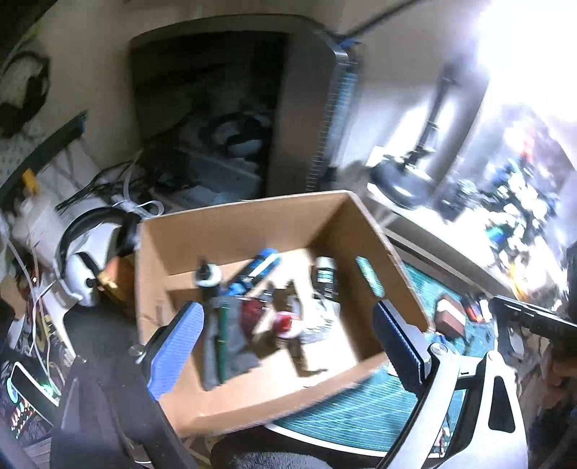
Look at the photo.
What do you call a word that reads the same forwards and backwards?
It is called a palindrome.

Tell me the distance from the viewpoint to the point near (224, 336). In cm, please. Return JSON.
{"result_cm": 28.3}

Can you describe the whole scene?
A cluttered workspace is seen from above, with an open cardboard box holding assorted small items in the middle. Cables and headphones lie to the left, a dark case or screen stands behind, and a bright area with a lamp is at the upper right. Two gripper fingers with blue pads reach in from the bottom.

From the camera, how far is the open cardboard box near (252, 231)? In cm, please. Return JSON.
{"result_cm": 35.8}

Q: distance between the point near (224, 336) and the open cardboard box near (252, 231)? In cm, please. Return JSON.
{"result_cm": 16.9}

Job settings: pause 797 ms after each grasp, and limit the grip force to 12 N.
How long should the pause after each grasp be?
797 ms

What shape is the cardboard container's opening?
It is roughly rectangular.

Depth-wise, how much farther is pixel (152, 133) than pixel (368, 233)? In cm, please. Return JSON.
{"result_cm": 15.1}

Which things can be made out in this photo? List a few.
Cardboard box, small bottles, headphones, cables, lamp, gripper fingers

